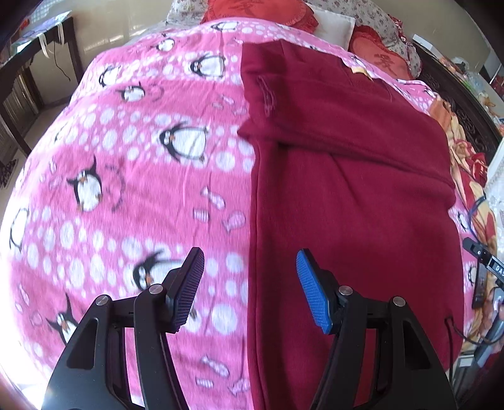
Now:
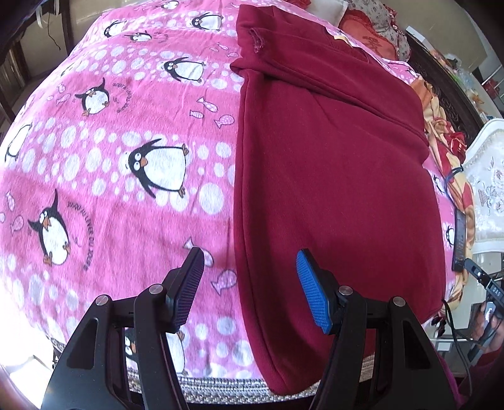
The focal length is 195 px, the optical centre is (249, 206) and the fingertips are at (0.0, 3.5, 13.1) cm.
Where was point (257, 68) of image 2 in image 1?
[270, 137]
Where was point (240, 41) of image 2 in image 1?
[248, 95]
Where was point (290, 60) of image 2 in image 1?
[307, 118]
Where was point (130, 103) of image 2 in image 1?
[125, 198]
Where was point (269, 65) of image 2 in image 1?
[283, 130]
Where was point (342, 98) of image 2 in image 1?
[367, 158]
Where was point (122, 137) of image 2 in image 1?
[122, 246]
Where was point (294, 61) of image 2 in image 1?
[313, 118]
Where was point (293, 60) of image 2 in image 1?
[311, 117]
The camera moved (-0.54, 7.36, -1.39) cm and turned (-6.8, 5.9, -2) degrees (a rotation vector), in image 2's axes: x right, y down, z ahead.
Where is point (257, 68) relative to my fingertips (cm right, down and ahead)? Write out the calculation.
In image 1: (270, 137)
Lens distortion: too large to triangulate
Depth by eye: about 18.7 cm
Right of the camera: about 1.0 cm
Down from the camera: about -16.1 cm
Offset = (right, down, depth) - fingertips = (1.0, -16.1, 18.7) - (0.0, 3.5, 13.1) = (1.0, -19.6, 5.6) cm
Between the fingers? no
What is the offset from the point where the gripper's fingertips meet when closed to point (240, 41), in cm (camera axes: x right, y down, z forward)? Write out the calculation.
In image 1: (248, 95)
Lens distortion: too large to triangulate
Depth by eye: about 18.9 cm
Right of the camera: about -1.1 cm
Down from the camera: about -21.8 cm
Offset = (right, down, depth) - fingertips = (-1.1, -21.8, 18.9) - (0.0, 3.5, 13.1) = (-1.1, -25.3, 5.8) cm
Between the fingers? no
